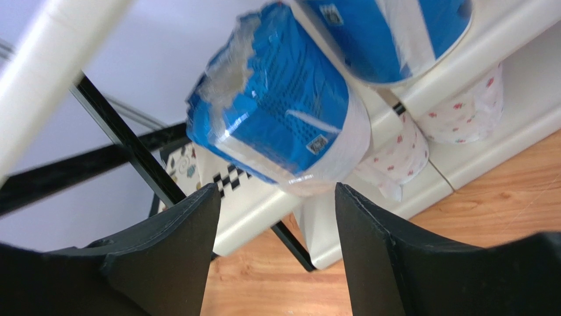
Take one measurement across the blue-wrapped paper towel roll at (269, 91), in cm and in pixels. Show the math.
Actual size: about 14.3 cm
Edge pixels: (214, 57), (366, 150)
Size in pixels = sqrt((366 - 214)^2 + (150 - 57)^2) = 178 px
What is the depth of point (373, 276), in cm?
8.5
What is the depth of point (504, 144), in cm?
34.3
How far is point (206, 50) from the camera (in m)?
0.65
